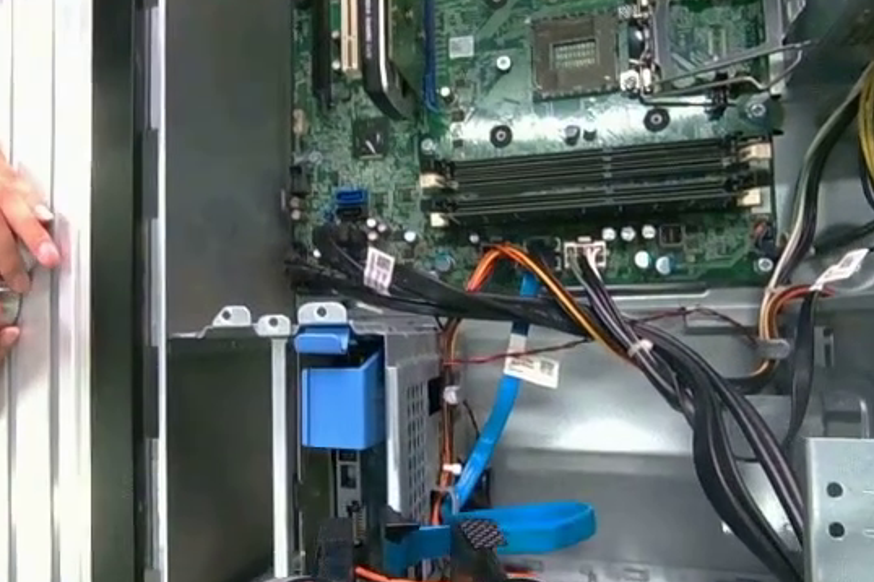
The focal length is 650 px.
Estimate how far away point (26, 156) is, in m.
0.473
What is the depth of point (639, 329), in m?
0.270
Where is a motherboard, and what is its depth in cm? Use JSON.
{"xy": [541, 75], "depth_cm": 33.3}
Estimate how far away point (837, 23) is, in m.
0.246
